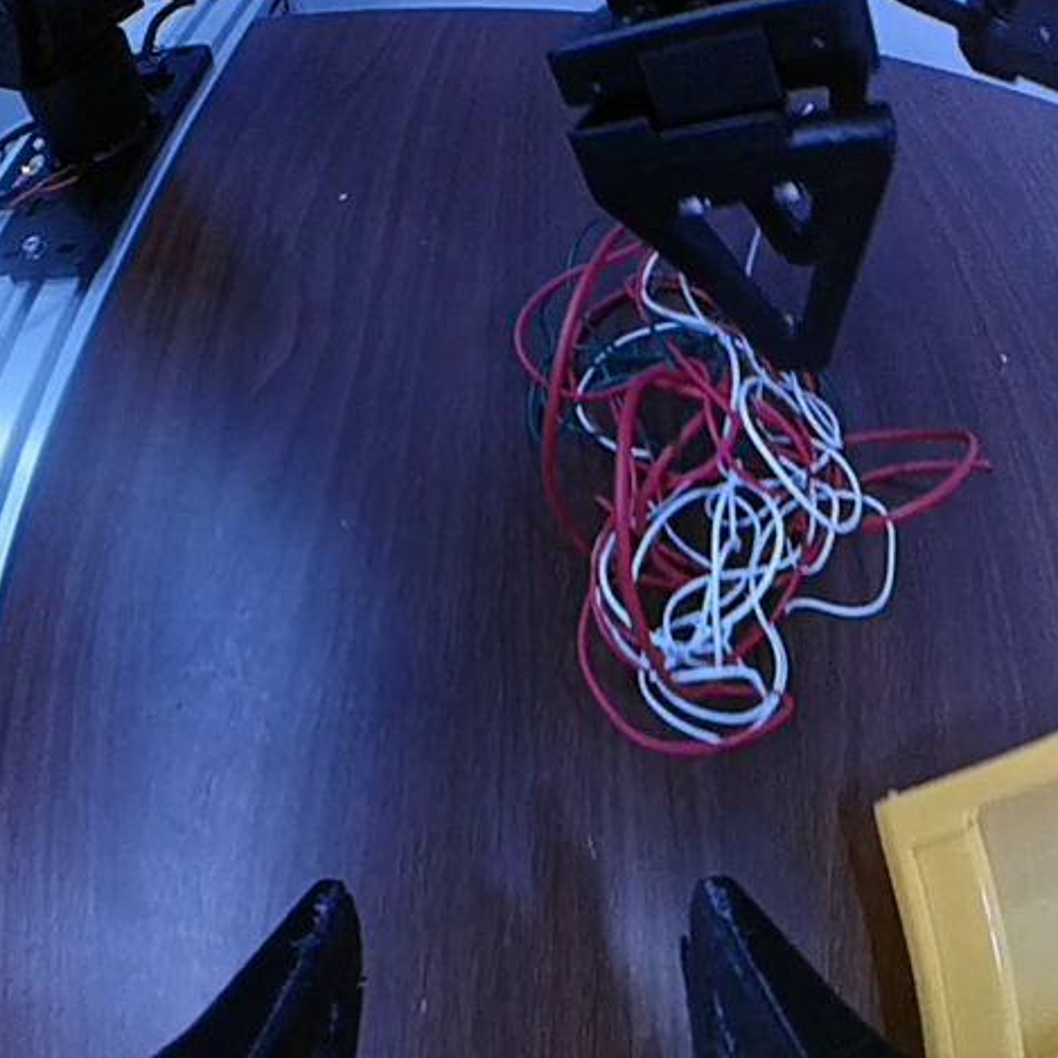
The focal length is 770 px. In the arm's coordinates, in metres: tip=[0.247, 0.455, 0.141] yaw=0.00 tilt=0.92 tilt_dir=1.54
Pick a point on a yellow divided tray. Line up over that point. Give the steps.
Yellow divided tray: pixel (1054, 867)
Going straight down, the gripper lands at: (508, 911)
Gap right in the picture ≈ 0.187 m
Gap up in the picture ≈ -0.011 m, after correcting for the viewing angle (in raw pixels, the point is above the landing spot)
Picture right, in the arm's axes = (cos(yaw), sin(yaw)) = (cos(0.00), sin(0.00)) = (1.000, 0.000)
Picture up, in the arm's axes = (-sin(yaw), cos(yaw)) = (0.000, 1.000)
Move = gap right × picture right + gap up × picture up = 0.187 × (1.000, 0.000) + (-0.011) × (0.000, 1.000) = (0.187, -0.011) m
Target = tip + move = (0.247, 0.455) + (0.187, -0.011) = (0.434, 0.444) m
Distance to move = √(0.187² + (-0.011)²) = 0.187 m
Lined up already (within 0.02 m)? 0.187 ≥ 0.02, so no
